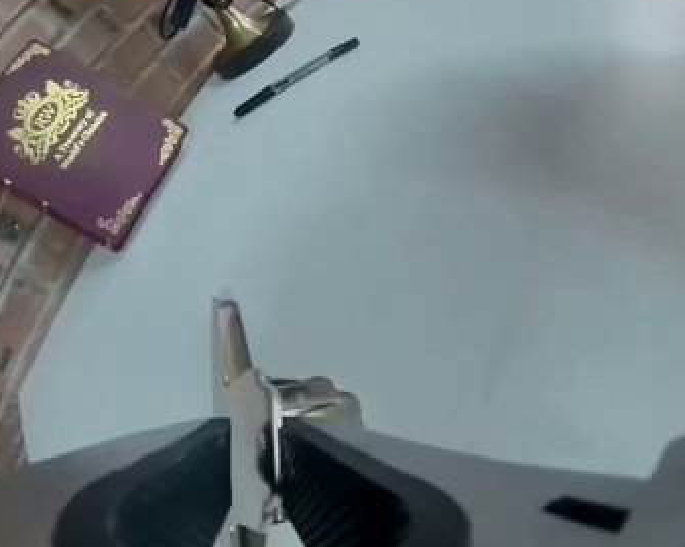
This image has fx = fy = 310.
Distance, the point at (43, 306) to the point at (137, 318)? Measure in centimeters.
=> Somewhere around 22.6 cm.
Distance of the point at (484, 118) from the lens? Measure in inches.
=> Roughly 6.7 in.
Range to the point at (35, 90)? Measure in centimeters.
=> 17.9 cm or so.
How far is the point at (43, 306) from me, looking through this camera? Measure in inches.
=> About 10.9 in from the camera.
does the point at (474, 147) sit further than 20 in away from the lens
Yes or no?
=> No.
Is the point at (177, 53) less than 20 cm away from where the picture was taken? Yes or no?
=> No.
